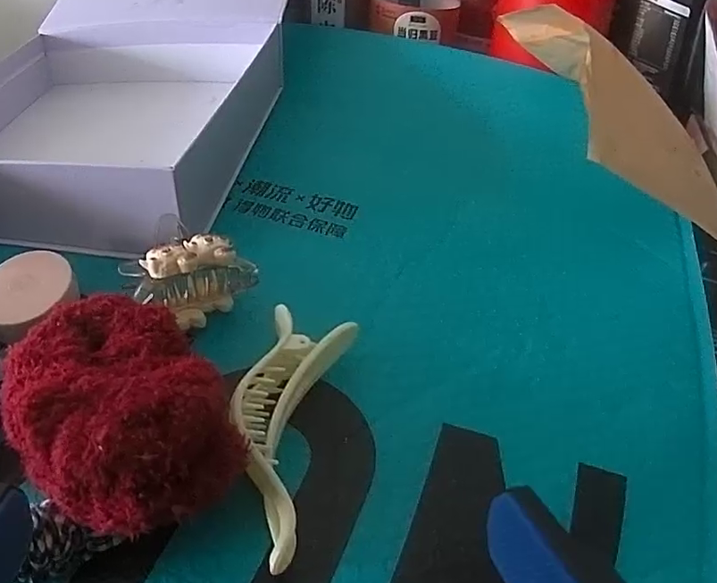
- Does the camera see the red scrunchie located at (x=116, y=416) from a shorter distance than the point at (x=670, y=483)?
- Yes
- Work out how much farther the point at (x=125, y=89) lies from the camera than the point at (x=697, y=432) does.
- Roughly 19.2 centimetres
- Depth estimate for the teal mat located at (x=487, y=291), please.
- Roughly 28.4 centimetres
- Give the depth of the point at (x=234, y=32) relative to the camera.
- Roughly 39.8 centimetres
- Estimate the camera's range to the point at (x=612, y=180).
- Roughly 37.5 centimetres
